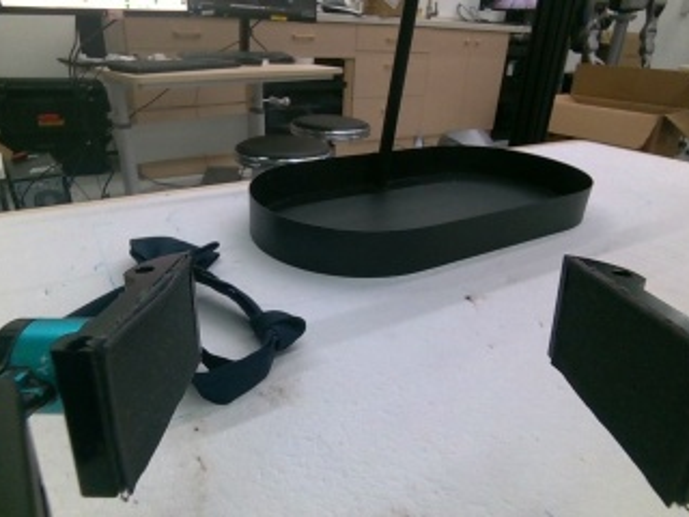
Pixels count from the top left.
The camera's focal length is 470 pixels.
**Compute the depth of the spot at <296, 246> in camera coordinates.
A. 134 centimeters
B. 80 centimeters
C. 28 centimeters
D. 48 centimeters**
C. 28 centimeters

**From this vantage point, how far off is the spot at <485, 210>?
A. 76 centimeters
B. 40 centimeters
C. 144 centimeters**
B. 40 centimeters

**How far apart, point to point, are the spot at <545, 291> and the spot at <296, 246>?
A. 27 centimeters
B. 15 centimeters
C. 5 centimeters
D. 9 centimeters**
B. 15 centimeters

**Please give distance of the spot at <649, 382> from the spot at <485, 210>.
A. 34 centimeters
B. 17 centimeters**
A. 34 centimeters

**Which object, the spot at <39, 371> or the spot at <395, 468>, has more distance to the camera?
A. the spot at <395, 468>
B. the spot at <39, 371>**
A. the spot at <395, 468>

